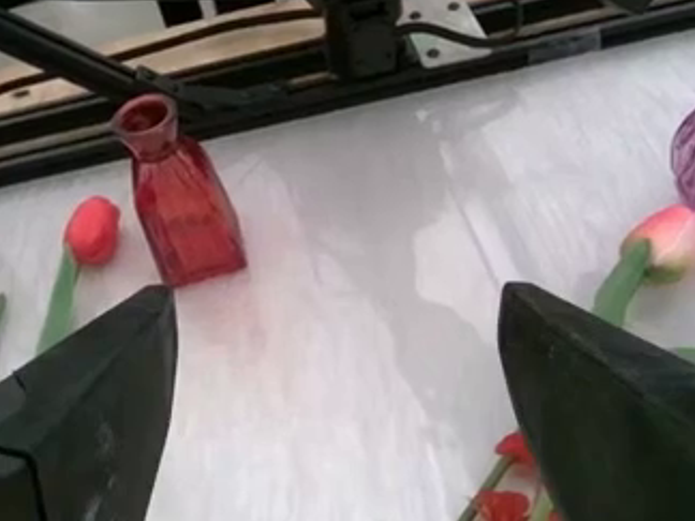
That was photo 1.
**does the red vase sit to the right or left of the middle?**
left

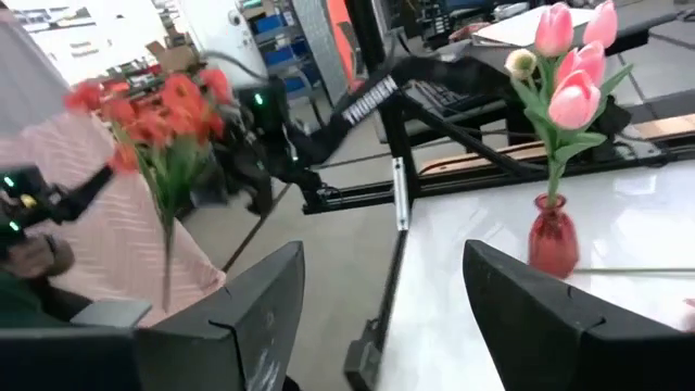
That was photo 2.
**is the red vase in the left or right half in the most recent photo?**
right

